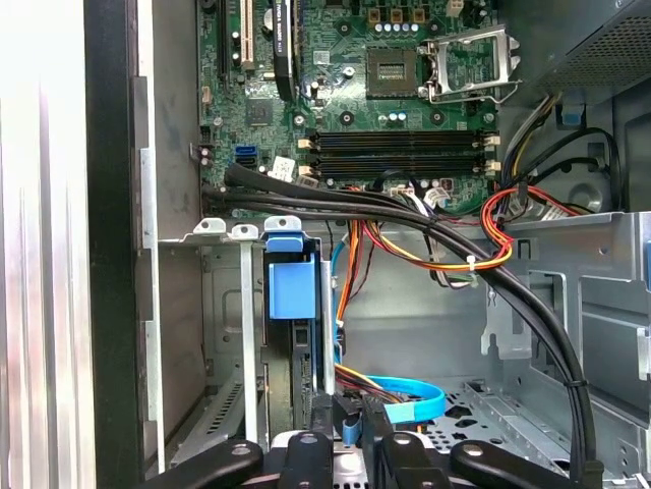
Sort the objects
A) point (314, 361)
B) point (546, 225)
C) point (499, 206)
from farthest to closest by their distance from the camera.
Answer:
point (499, 206)
point (546, 225)
point (314, 361)

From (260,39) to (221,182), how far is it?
0.121 m

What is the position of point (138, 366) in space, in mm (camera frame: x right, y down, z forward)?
(-80, 50, 171)

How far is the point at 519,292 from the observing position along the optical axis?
239 millimetres

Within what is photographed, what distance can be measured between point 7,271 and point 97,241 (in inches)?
9.63

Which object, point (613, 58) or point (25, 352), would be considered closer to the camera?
point (613, 58)

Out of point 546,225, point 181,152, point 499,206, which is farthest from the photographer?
point 499,206

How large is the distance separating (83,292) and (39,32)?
0.226 metres

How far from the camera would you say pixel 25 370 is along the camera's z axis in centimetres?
33.9

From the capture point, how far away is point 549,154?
314 millimetres

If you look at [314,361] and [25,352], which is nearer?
[314,361]

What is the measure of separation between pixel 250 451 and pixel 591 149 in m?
0.370

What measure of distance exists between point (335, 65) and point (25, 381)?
0.373 m

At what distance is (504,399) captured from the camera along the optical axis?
1.046 feet

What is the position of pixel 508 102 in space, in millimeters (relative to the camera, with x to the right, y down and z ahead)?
(153, -123, 334)

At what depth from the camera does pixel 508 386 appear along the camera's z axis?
0.325 meters

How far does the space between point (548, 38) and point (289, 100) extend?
0.602ft

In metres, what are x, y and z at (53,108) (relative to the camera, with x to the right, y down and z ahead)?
(-0.233, -0.120, 0.340)

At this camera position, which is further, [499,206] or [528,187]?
[499,206]

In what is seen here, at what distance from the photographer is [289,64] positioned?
0.259 m

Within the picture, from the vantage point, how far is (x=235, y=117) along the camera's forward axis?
325 mm

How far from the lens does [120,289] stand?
169mm

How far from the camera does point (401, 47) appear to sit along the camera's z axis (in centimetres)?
32.8
